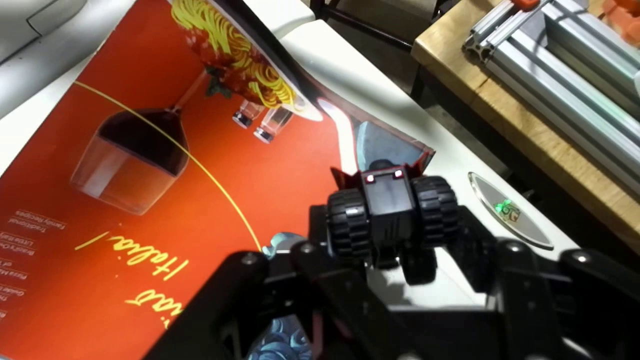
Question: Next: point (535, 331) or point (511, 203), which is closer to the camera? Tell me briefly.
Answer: Going with point (535, 331).

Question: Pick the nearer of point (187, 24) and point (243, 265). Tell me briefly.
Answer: Point (243, 265), I think.

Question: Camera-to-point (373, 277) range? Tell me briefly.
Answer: Around 264 mm.

